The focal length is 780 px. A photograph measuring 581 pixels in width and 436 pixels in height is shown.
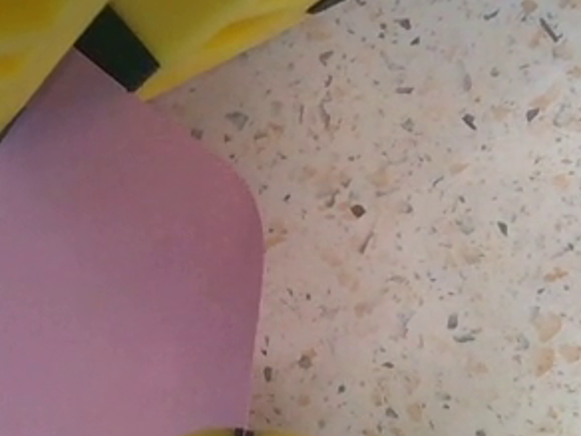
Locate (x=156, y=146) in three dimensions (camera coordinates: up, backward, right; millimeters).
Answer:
(12, -132, -23)

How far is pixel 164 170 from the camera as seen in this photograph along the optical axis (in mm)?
132

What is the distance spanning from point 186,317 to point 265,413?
0.021 meters

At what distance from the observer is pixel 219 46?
0.097 meters

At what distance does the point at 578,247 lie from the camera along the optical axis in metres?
0.116

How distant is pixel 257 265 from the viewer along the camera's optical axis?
129 mm

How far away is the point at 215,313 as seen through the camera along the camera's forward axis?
13.1 cm

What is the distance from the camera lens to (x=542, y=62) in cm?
11.9

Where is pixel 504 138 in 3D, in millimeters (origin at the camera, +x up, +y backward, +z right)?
(12, -120, 32)

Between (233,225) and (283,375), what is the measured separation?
0.084 ft

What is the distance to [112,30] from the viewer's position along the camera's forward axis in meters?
0.096

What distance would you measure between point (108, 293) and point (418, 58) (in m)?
0.066

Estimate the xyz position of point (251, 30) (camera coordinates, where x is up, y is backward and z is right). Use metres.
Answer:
(0.024, -0.099, -0.005)

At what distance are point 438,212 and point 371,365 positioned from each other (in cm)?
2.6

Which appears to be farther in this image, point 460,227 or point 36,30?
point 460,227

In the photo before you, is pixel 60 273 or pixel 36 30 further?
pixel 60 273

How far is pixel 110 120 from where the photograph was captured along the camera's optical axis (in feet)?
0.439

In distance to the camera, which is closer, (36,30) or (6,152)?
(36,30)

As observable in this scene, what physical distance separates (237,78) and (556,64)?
5.1 centimetres

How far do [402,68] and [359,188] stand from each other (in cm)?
2.0

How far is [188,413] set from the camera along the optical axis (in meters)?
0.133
